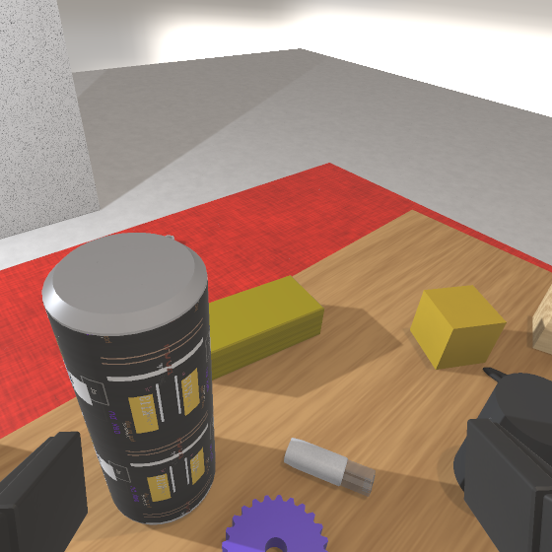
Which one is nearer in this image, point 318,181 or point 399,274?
point 399,274

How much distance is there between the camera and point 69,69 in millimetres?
1734

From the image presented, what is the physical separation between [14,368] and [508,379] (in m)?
0.286

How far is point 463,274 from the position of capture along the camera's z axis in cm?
38.5

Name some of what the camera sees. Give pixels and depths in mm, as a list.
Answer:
- can [140, 367]: 137 mm
- block [260, 323]: 282 mm
- plug [329, 466]: 222 mm

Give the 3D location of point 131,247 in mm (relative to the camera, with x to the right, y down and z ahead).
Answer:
(-51, -10, 154)

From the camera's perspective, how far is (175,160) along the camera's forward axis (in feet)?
8.713

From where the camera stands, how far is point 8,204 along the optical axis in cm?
183.0

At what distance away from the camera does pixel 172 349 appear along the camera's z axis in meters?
0.140

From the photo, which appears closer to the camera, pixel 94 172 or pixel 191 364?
pixel 191 364

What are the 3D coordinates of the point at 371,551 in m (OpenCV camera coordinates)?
(0.045, 0.129, 0.203)

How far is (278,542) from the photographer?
0.198m

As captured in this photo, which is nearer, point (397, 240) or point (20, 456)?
point (20, 456)

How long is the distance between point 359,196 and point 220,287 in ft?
0.738

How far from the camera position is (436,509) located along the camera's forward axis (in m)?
0.220

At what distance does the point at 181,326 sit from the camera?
138mm

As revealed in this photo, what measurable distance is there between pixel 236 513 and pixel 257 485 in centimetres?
1.7

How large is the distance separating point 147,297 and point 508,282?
346 millimetres
